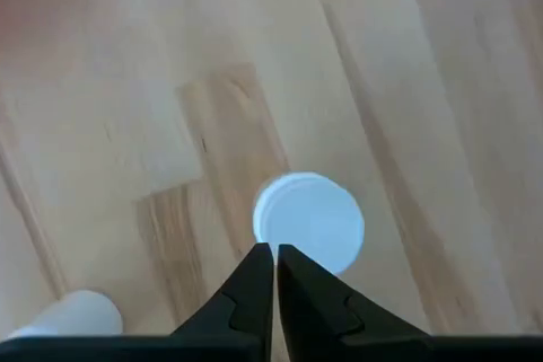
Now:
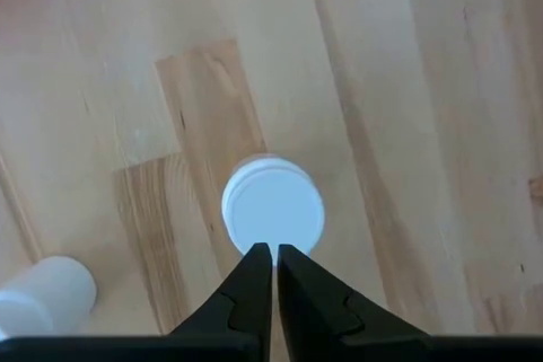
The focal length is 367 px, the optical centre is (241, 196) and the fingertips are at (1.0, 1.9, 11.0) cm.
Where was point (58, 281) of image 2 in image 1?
[82, 314]
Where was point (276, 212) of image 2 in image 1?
[314, 224]
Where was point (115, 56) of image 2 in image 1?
[135, 86]
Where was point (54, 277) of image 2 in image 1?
[79, 311]
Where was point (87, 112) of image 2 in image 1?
[109, 142]
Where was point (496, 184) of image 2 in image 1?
[528, 188]
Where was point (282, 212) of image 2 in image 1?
[321, 224]
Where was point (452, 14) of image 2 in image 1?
[464, 21]
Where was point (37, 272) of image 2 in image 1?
[62, 307]
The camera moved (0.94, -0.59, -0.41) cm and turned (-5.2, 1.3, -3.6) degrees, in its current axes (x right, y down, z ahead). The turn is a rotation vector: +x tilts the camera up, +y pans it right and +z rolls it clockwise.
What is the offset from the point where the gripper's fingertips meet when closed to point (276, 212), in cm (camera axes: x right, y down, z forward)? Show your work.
Same point in image 1: (314, 224)
Lens distortion: small
Corrected for the turn = (314, 224) rotated by (5.2, -1.3, 3.6) degrees = (304, 195)
Parallax in x = 304 − 276 = 28 px
Pixels from centre = 304 − 241 = 63 px
Depth = (focal length × move right − pixels from centre × move ahead) / parallax = (367 × 0.94 − 63 × (-0.41)) / 28 = (344.98 − (-25.83)) / 28 = 370.81 / 28 = 13.2 cm
Right of the camera = (x − centre x) × depth / focal length = (276 − 241) × 13.2 / 367 = 1.3 cm
Down from the camera = (y − centre y) × depth / focal length = (212 − 196) × 13.2 / 367 = 0.6 cm
Offset = (right, down, depth) − fingertips = (1.3, 0.6, 13.2) − (1.0, 1.9, 11.0) = (0.3, -1.3, 2.2) cm
If I closed now, would that point be between the fingertips? no
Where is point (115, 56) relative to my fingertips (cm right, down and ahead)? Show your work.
Same point in image 1: (135, 86)
Lens distortion: small
Corrected for the turn = (135, 86) rotated by (5.2, -1.3, 3.6) degrees = (131, 41)
Parallax in x = 131 − 115 = 16 px
Pixels from centre = 131 − 241 = -110 px
Depth = (focal length × move right − pixels from centre × move ahead) / parallax = (367 × 0.94 − (-110) × (-0.41)) / 16 = (344.98 − 45.1) / 16 = 299.88 / 16 = 18.7 cm
Right of the camera = (x − centre x) × depth / focal length = (115 − 241) × 18.7 / 367 = -6.4 cm
Down from the camera = (y − centre y) × depth / focal length = (56 − 196) × 18.7 / 367 = -7.1 cm
Offset = (right, down, depth) − fingertips = (-6.4, -7.1, 18.7) − (1.0, 1.9, 11.0) = (-7.4, -9.0, 7.7) cm
If I closed now, would that point be between the fingertips? no
